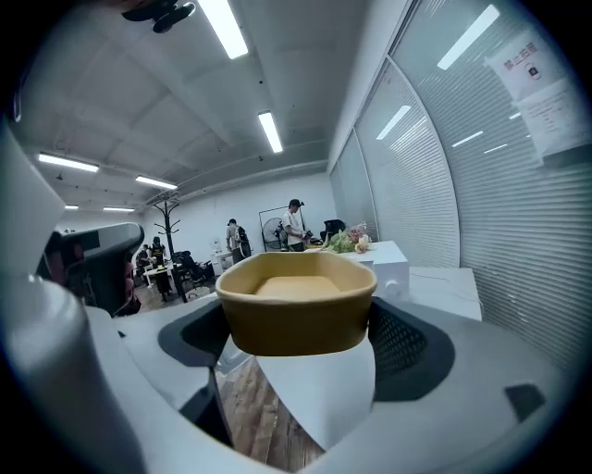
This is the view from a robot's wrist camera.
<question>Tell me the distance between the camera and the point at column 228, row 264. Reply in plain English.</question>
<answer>Close to 16.2 feet.</answer>
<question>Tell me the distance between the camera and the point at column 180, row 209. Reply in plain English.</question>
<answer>Close to 16.1 feet.</answer>
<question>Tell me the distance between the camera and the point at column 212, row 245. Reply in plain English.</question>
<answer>Close to 16.2 feet.</answer>
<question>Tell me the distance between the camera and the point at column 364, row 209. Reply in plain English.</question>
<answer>Close to 7.3 feet.</answer>
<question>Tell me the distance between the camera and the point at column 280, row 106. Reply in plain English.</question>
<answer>Close to 8.4 feet.</answer>
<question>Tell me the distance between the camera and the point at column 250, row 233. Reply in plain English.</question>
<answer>Close to 15.6 feet.</answer>
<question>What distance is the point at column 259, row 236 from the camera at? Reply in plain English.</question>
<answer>Depth: 15.6 feet.</answer>
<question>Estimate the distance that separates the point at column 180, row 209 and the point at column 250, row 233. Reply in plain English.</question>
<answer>~11.4 feet</answer>
